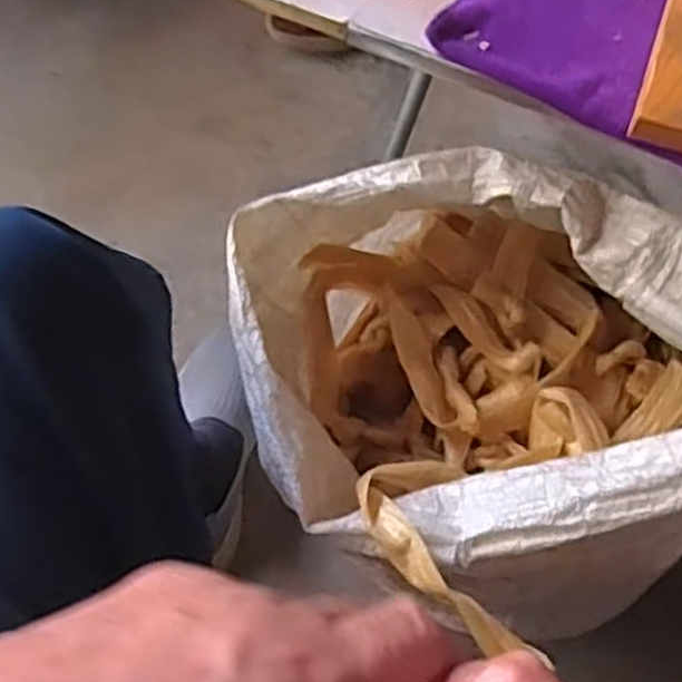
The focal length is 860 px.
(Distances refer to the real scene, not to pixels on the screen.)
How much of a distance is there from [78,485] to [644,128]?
1.090 feet

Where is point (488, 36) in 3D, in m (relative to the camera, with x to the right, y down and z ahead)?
(0.083, -0.172, 0.485)

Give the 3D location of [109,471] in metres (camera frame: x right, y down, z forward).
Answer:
(-0.111, 0.063, 0.417)

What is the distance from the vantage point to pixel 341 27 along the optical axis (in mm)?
506

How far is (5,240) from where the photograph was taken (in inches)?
16.79

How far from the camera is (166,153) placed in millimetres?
1098

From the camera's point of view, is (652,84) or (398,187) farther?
(398,187)

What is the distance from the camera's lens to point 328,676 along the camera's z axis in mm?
210

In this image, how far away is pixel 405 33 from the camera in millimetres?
496

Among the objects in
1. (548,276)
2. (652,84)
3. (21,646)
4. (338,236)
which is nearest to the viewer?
(21,646)

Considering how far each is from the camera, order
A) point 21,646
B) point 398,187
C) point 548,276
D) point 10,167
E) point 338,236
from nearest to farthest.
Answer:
point 21,646
point 398,187
point 338,236
point 548,276
point 10,167

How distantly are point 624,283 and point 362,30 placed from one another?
8.77 inches

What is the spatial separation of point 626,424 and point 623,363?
0.051m

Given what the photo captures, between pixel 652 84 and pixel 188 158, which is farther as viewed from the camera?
pixel 188 158

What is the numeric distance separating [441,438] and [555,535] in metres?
0.164

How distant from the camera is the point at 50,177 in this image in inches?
42.36

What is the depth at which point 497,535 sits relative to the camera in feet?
1.611

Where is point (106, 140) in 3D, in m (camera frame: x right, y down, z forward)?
(-0.298, -0.254, 1.095)

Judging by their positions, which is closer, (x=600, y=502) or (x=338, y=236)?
(x=600, y=502)

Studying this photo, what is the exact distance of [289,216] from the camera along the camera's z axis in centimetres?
56.9

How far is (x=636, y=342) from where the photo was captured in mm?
641

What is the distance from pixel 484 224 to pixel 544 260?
69 millimetres

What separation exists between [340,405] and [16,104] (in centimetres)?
68.9
